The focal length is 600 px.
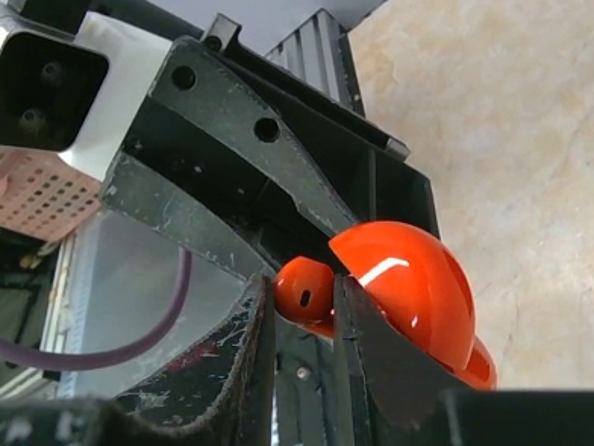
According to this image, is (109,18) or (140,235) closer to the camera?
(109,18)

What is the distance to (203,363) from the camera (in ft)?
0.297

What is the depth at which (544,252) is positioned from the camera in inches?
15.24

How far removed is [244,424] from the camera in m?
0.062

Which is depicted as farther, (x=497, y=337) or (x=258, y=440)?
(x=497, y=337)

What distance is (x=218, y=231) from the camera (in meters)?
0.193

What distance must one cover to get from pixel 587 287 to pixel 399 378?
0.320 m

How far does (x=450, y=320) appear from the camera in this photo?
126 millimetres

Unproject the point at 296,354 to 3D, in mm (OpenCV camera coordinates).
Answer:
(0, 111, 507)

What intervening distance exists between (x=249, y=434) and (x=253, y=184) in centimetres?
15.1

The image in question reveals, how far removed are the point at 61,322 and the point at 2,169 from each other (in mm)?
233

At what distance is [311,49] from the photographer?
2.286 ft

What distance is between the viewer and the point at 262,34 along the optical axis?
29.54 inches

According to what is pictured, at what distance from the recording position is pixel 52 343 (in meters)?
0.873

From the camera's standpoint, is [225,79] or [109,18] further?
[109,18]

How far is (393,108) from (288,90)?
1.167 ft

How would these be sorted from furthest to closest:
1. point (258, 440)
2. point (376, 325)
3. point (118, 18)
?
point (118, 18), point (376, 325), point (258, 440)

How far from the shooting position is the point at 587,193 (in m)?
0.381

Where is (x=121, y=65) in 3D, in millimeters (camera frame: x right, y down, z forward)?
(-60, -54, 207)

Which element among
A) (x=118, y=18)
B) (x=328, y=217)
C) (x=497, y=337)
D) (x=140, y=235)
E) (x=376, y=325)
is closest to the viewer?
(x=376, y=325)

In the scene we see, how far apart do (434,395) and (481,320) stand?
0.347m

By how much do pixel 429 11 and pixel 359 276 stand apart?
505mm

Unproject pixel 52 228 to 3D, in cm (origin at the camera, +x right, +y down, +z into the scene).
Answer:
(-39.1, 0.8, 97.0)
